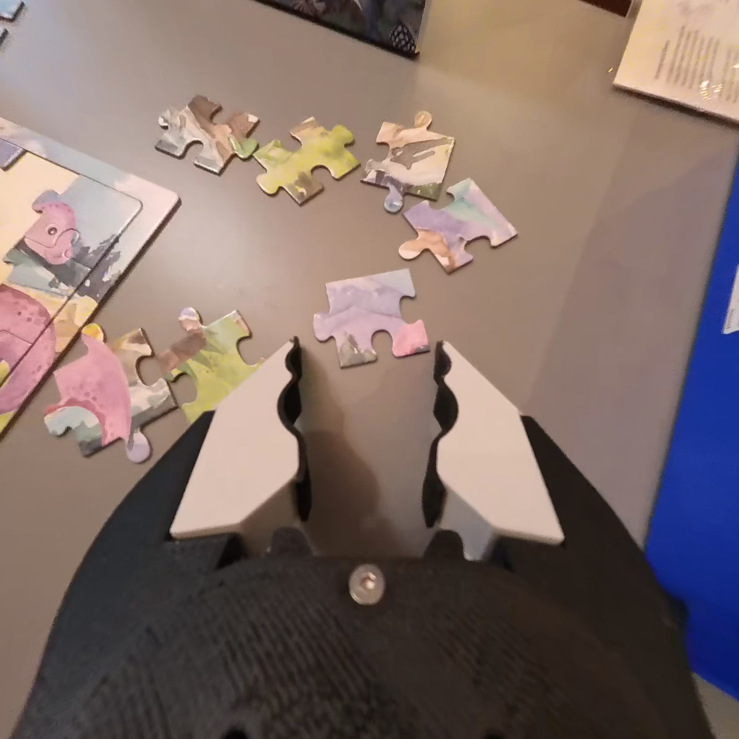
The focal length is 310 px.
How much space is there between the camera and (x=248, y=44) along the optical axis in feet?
0.68

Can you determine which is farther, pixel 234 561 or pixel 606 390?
pixel 606 390

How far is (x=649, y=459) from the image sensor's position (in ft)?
0.46

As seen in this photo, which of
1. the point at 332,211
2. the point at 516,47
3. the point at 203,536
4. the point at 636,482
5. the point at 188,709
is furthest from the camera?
the point at 516,47

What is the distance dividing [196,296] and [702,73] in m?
0.34

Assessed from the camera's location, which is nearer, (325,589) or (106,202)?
(325,589)

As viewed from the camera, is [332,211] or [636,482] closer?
[636,482]

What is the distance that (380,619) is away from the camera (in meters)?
0.05

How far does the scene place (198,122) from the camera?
0.19 metres

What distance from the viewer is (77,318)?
15.8cm

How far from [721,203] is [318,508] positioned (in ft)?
0.90

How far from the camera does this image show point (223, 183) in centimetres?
18.1

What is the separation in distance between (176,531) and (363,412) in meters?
0.09

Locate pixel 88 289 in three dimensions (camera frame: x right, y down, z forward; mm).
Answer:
(-147, -42, 162)

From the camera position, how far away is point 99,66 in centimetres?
20.2

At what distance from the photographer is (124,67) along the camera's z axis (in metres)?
0.20

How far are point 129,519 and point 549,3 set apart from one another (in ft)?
1.22

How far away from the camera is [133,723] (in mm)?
37

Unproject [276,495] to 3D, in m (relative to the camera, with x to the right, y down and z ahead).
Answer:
(-0.020, 0.027, 0.067)

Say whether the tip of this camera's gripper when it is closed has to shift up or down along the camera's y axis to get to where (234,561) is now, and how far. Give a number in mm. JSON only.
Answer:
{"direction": "down", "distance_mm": 52}

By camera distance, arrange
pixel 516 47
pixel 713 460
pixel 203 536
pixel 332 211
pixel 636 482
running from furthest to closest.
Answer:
pixel 516 47, pixel 332 211, pixel 636 482, pixel 713 460, pixel 203 536

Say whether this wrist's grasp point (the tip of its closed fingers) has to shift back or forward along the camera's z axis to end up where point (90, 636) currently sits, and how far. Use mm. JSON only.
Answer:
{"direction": "back", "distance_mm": 106}

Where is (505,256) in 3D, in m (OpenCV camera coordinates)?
(0.074, -0.061, 0.168)

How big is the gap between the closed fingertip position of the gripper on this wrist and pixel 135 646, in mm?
126

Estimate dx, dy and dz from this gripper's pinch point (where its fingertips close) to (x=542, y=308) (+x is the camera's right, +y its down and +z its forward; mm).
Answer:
(89, -17, 7)

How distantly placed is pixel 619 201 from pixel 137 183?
27.7 centimetres

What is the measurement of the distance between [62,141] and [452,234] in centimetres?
23.9
